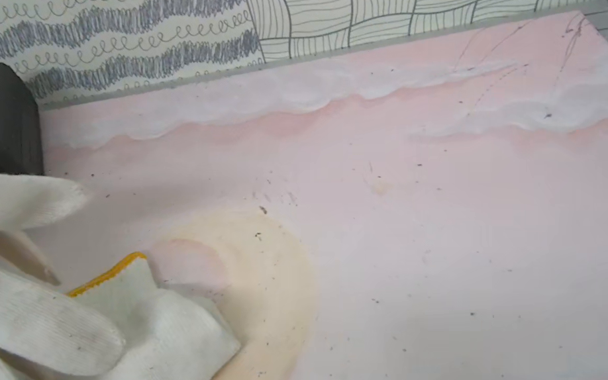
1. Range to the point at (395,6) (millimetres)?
Its depth is about 466 mm.
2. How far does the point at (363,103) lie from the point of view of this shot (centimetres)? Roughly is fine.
Roughly 40 cm from the viewpoint.
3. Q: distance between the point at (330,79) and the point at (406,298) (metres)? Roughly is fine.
It's about 0.24 m.
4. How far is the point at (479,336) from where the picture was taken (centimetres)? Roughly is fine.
It's about 25 cm away.
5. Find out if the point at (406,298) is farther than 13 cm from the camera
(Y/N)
Y
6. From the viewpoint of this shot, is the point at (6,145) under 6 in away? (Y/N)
N
